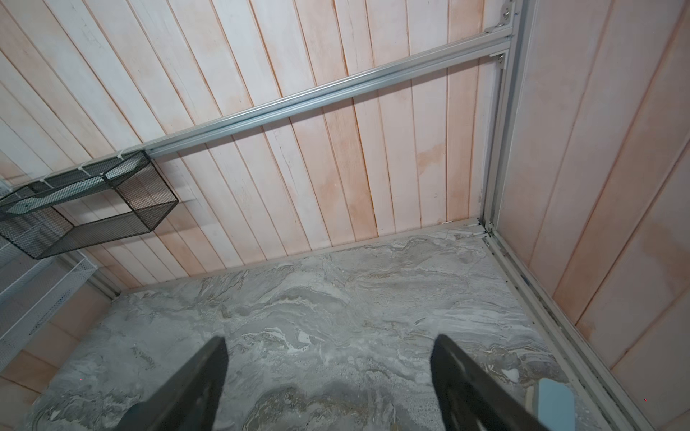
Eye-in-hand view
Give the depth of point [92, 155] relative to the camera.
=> 570 millimeters.
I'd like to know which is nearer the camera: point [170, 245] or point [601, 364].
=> Point [601, 364].
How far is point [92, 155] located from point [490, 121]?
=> 904 millimeters.
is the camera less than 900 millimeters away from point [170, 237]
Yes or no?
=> Yes.
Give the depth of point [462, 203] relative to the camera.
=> 613 millimeters.
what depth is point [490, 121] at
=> 506 millimeters.
